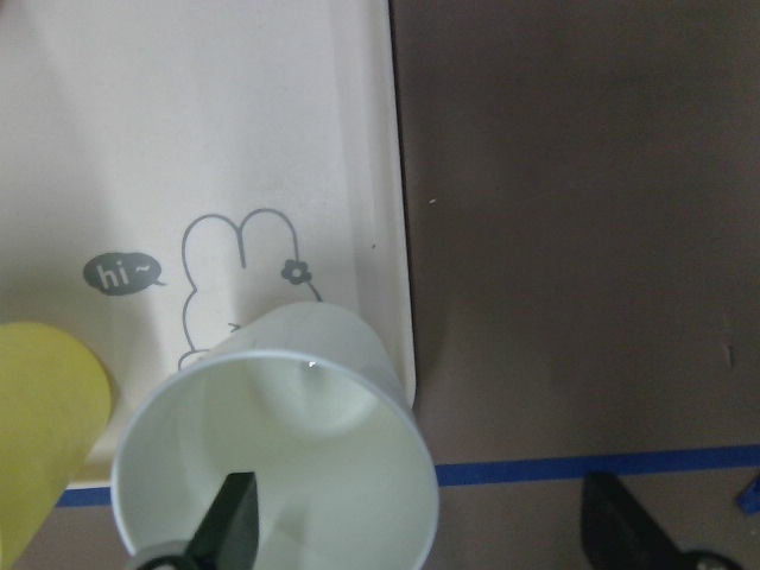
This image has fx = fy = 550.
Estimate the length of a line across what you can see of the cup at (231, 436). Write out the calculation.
Actual span ≈ 6.8 cm
Edge pixels: (124, 436), (420, 436)
Apparent span = 420 − 124 = 296 px
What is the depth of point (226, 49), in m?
0.18
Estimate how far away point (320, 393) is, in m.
0.21
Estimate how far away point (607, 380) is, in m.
0.21
